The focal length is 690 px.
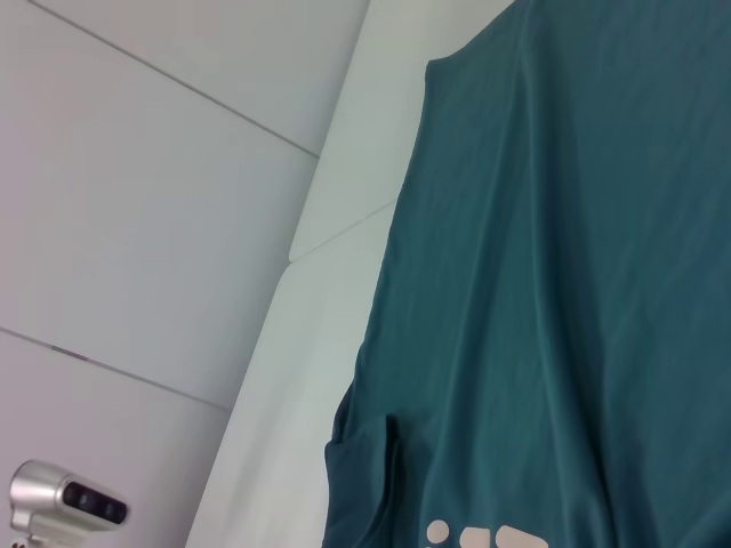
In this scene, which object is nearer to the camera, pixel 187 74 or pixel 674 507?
pixel 674 507

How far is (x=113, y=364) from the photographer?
0.917m

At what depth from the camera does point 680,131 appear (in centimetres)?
36.9

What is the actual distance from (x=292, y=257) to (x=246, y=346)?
0.154 meters

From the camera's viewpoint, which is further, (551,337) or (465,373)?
(465,373)

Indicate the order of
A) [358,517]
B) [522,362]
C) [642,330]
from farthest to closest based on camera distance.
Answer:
[358,517] > [522,362] > [642,330]

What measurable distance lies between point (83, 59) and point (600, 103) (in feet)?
2.423

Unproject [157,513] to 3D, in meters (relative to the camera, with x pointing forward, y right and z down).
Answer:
(0.925, -0.285, 0.312)

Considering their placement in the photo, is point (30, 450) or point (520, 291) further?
point (30, 450)

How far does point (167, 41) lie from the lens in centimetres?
98.1

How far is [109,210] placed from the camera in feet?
3.041

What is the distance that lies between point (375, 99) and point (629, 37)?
50.7cm

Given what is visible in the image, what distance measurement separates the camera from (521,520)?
0.349 metres

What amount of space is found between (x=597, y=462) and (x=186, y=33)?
885mm

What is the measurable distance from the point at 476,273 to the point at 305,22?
76.1cm

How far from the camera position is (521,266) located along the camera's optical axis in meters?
0.439

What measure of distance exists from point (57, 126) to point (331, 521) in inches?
26.34

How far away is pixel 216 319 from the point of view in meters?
0.984

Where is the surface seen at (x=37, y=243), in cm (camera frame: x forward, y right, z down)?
(88.3, -42.4, -4.3)

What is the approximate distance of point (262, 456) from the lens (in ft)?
2.405

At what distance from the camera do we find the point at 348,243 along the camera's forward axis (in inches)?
30.51

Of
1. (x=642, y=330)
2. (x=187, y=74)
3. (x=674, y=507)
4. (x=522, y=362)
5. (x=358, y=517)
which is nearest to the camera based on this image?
(x=674, y=507)

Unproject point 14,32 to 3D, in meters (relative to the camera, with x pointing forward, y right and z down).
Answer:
(0.888, -0.456, -0.313)
